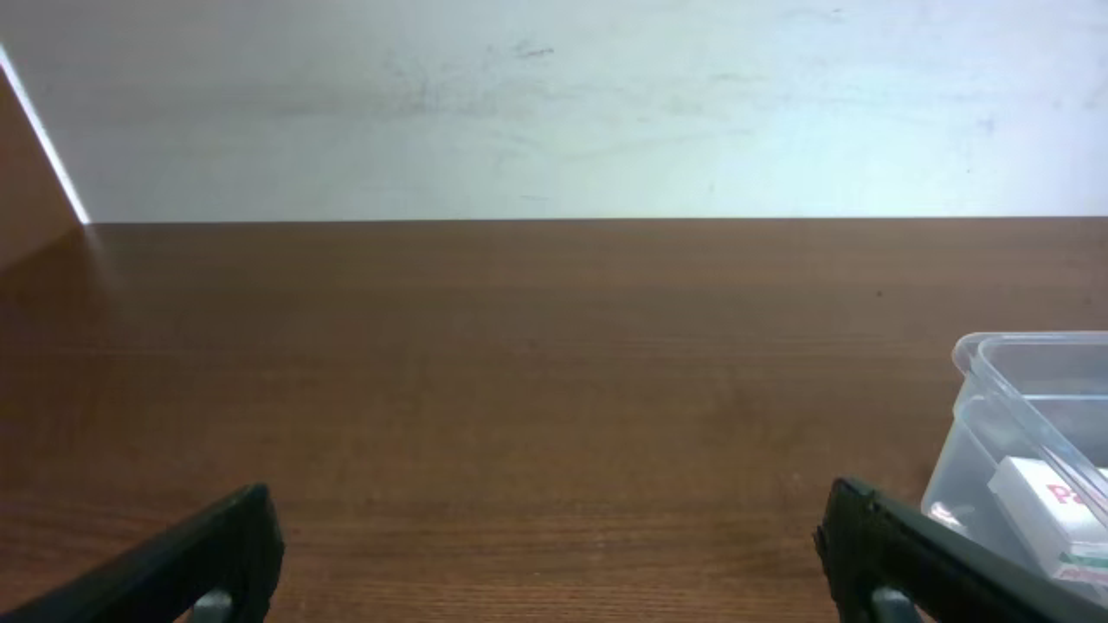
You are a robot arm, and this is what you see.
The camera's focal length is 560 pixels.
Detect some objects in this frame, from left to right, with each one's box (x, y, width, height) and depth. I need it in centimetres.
clear plastic container: [921, 332, 187, 244], 27.7 cm
white box: [989, 457, 119, 128], 19.6 cm

